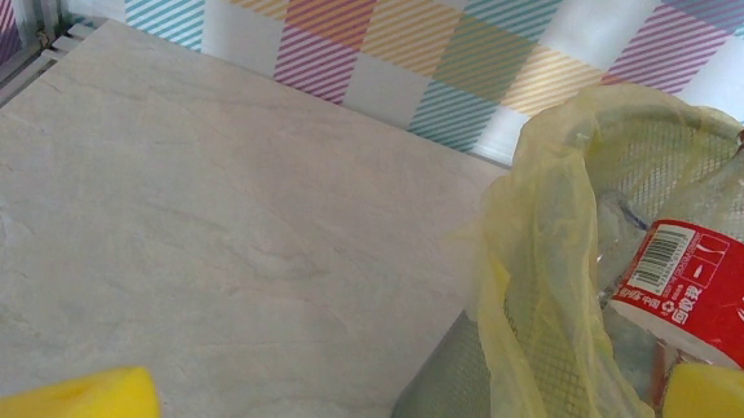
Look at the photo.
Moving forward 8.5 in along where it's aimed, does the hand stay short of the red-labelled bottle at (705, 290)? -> No.
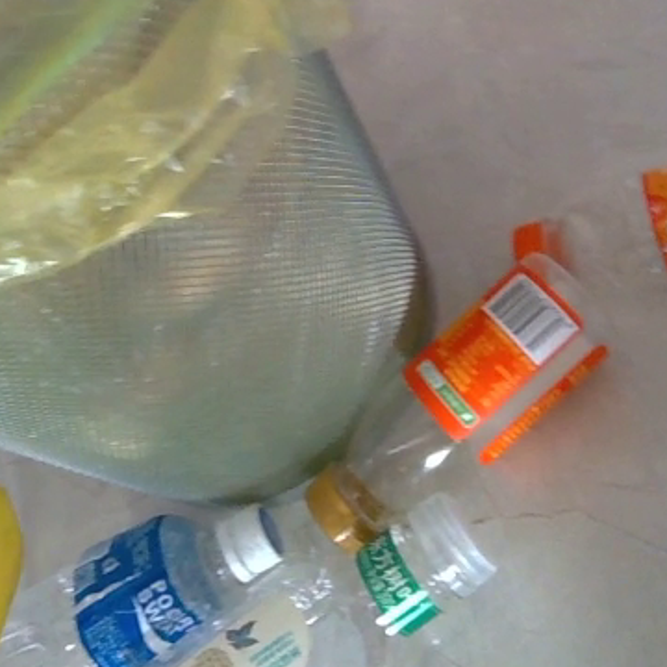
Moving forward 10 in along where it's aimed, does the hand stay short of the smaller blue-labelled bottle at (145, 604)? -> No.
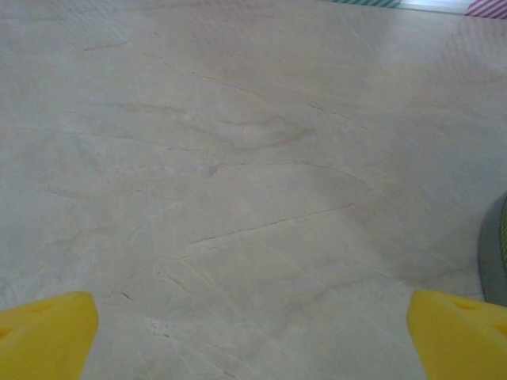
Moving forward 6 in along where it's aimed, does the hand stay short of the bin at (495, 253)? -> No.
